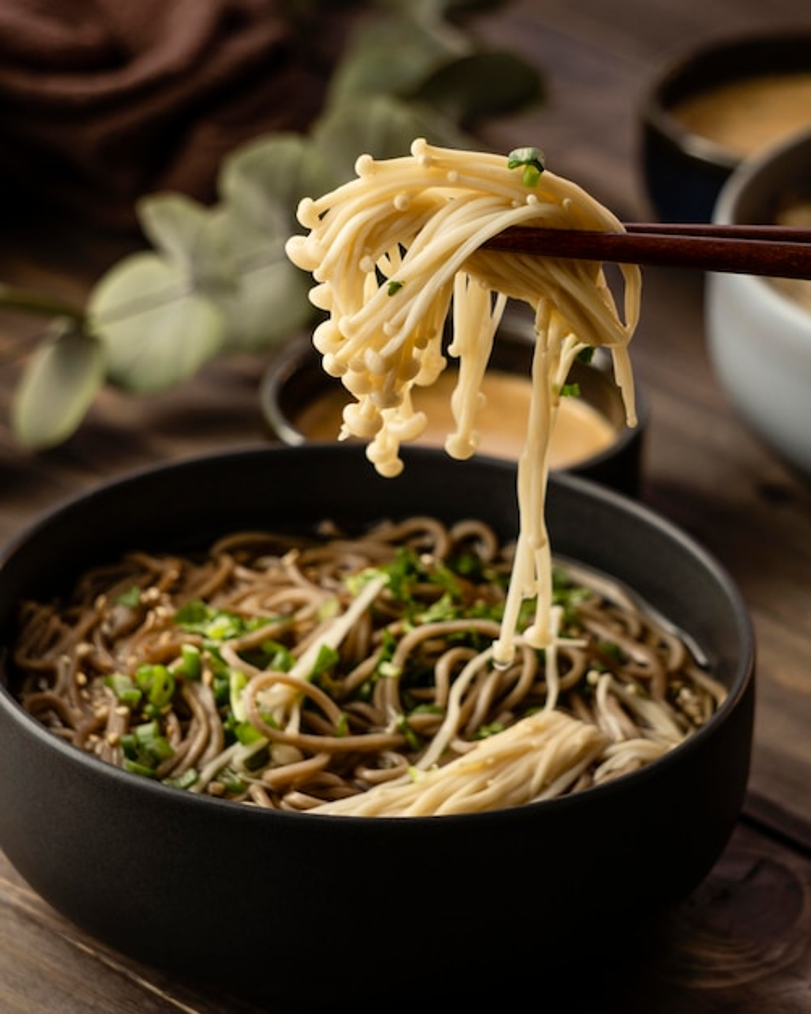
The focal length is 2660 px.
(1) Can u tell how long the blurred background bowl at column 497, row 420 is
Give it in mm. Just the number.
Solution: 108
(2) Tell me how far into the scene the blurred background bowl at column 497, row 420 sits, measured from the camera. Give it in mm. Just the number.
Solution: 754
(3) Tell me the distance from the camera to the black bowl in background at column 510, row 358. Give it in mm. Just the number.
Solution: 769
(4) what length is the black bowl in background at column 510, row 358
Give it in mm. Just the number.
Solution: 108
